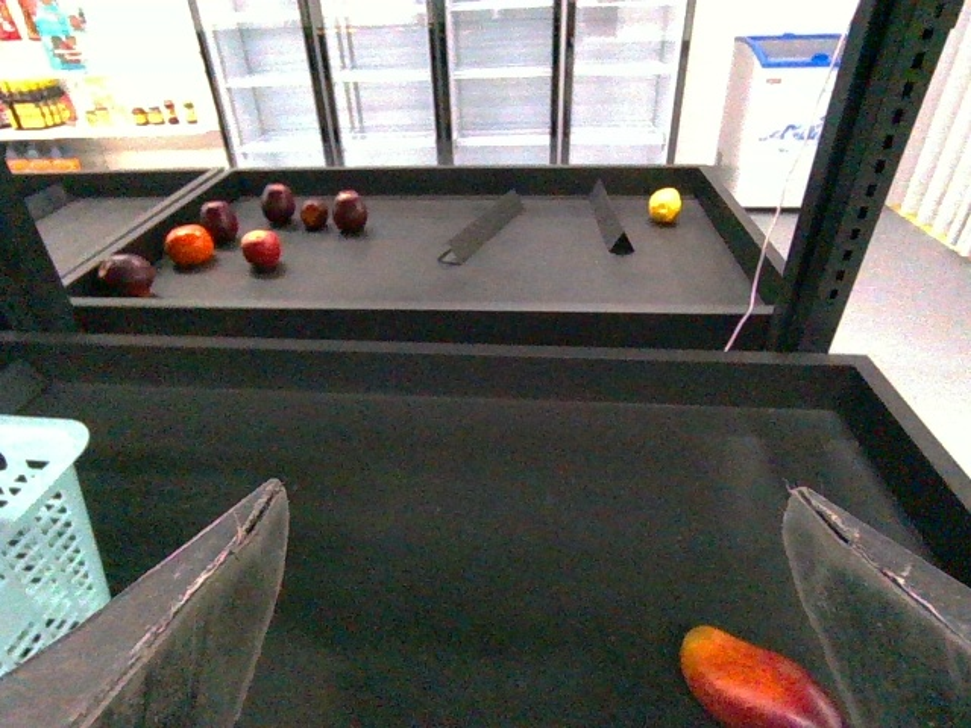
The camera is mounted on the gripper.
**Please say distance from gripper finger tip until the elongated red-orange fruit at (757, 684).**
~44.5 cm

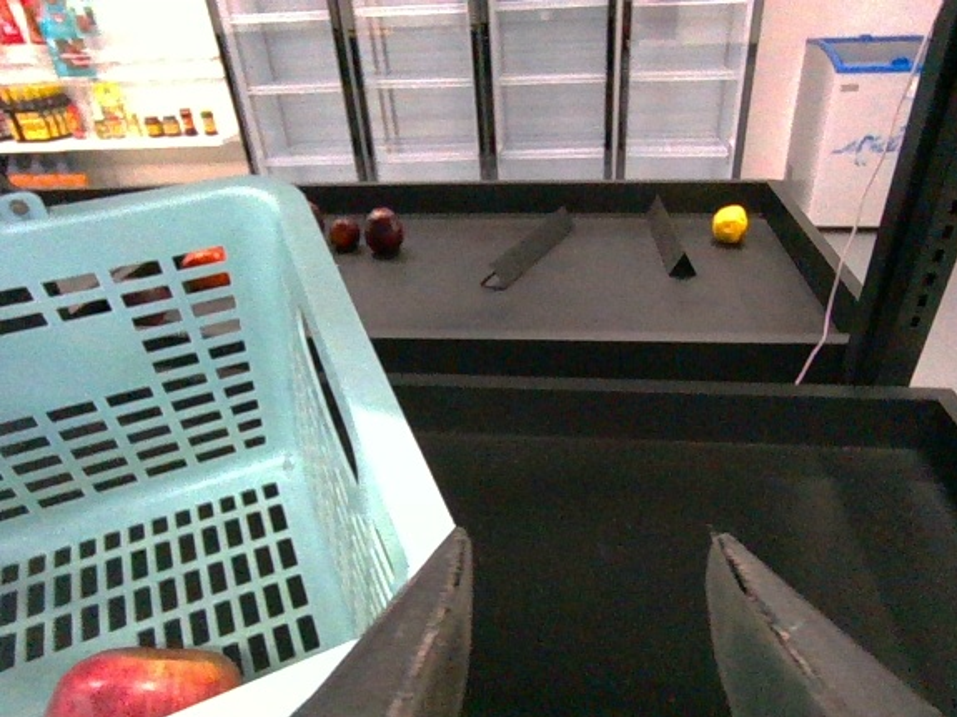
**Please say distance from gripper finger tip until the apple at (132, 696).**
~28.3 cm

